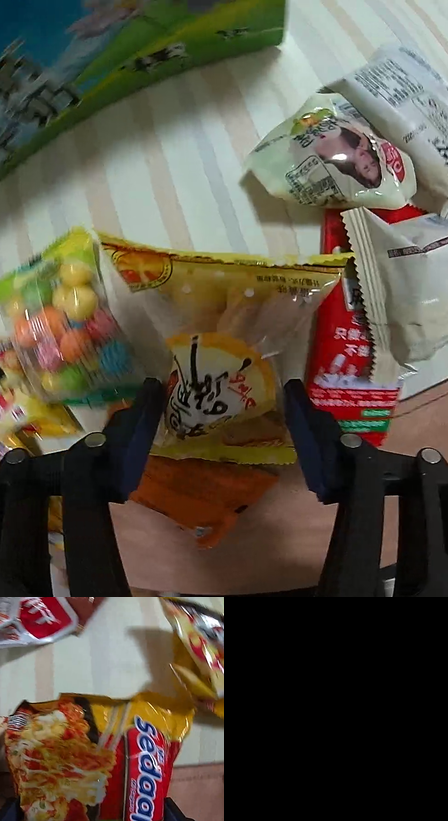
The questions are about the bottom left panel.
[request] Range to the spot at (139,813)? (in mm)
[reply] 85 millimeters
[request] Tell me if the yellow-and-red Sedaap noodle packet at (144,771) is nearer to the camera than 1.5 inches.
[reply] No
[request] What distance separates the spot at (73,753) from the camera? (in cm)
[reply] 9.1 centimeters
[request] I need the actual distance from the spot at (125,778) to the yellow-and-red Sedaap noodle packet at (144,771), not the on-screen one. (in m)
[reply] 0.012 meters
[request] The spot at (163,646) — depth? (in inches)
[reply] 5.4 inches
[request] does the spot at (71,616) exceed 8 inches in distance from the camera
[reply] No
